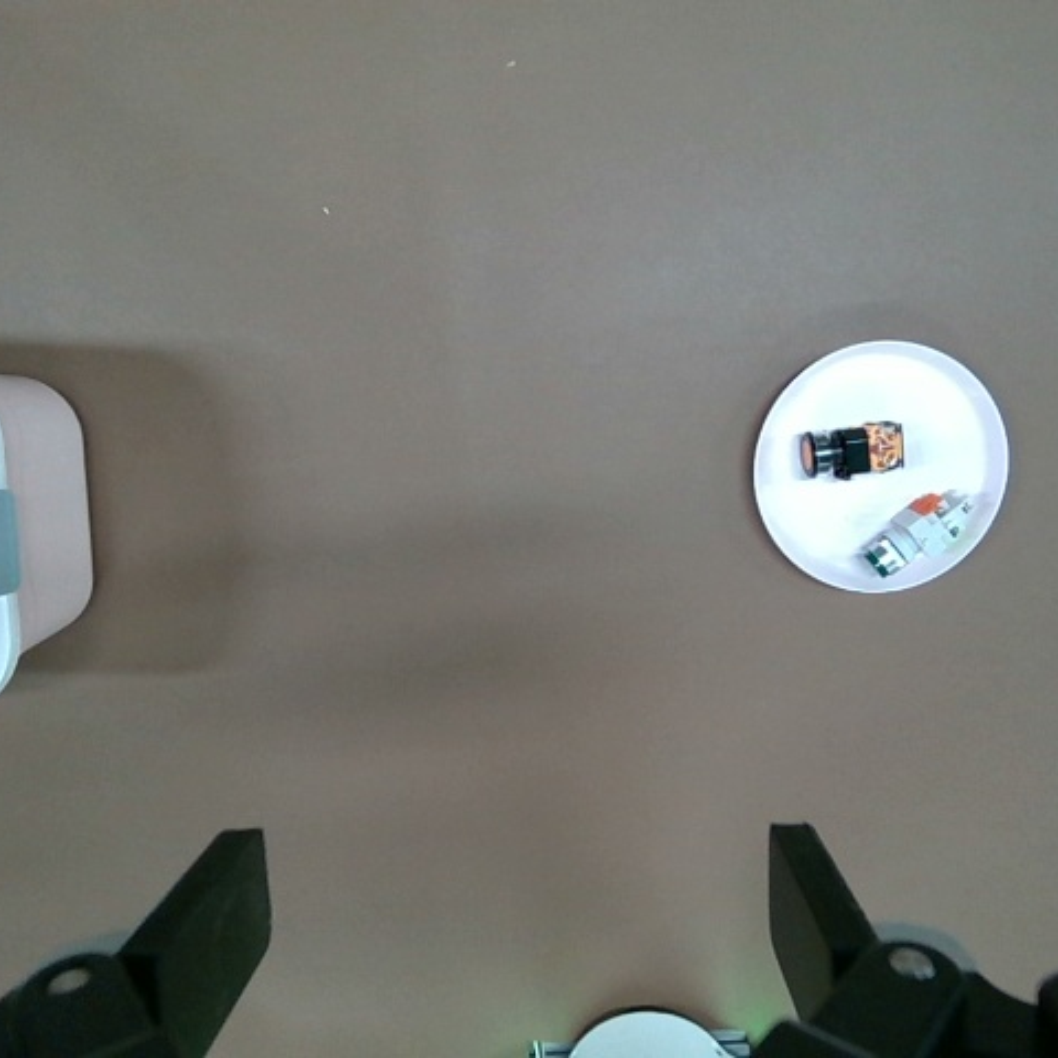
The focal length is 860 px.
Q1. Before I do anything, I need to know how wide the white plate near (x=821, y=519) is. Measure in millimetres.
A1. I'd say 185 mm.

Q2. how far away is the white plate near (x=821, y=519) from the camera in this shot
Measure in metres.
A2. About 0.640 m from the camera.

